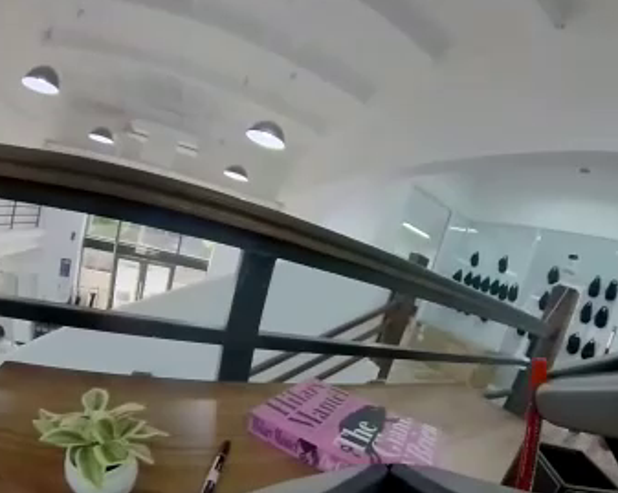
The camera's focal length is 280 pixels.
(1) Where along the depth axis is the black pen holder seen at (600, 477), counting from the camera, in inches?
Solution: 4.1 inches
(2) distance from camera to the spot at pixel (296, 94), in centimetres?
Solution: 441.8 centimetres
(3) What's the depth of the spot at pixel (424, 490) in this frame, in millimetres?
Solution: 60 millimetres
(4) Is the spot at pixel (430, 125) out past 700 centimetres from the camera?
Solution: No
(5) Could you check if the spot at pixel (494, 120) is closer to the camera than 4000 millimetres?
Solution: Yes
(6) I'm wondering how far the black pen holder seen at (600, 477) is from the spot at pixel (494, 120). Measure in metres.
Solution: 2.666 metres
